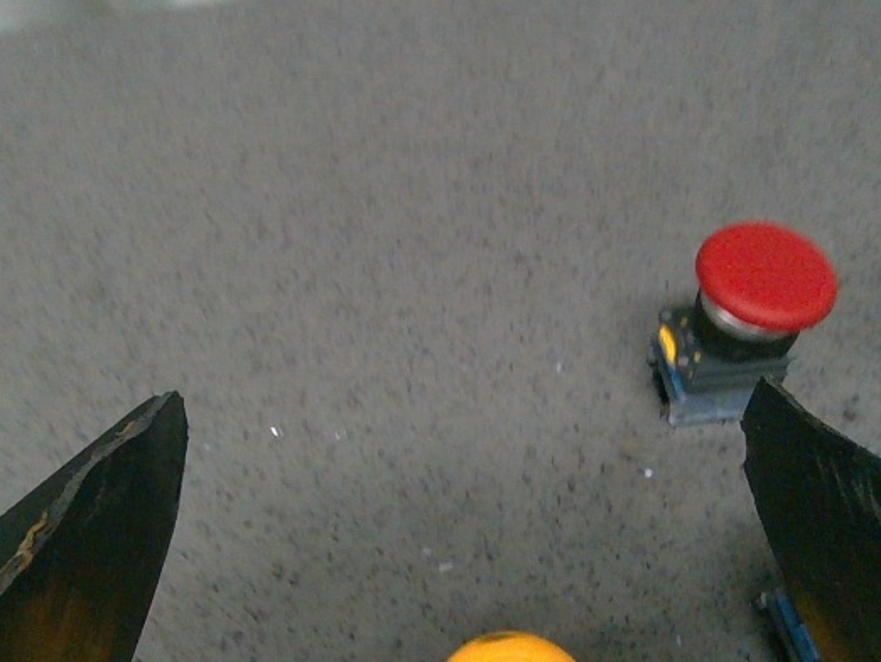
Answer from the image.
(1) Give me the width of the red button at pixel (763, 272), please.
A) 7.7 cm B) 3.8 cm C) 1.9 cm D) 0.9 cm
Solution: B
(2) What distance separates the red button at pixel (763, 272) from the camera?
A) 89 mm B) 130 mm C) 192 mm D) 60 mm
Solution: C
